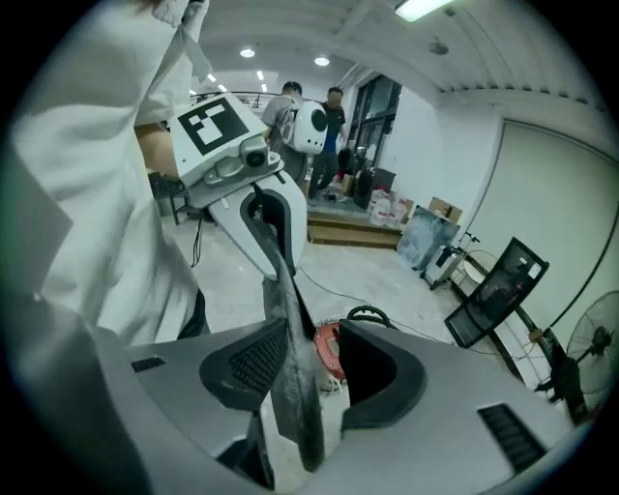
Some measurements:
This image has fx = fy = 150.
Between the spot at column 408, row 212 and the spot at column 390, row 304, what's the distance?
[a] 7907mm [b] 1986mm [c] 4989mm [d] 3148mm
[b]

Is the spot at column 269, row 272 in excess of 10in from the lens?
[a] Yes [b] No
[b]

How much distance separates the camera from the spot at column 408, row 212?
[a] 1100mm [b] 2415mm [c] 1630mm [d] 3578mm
[b]

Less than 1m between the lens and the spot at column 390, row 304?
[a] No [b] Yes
[a]

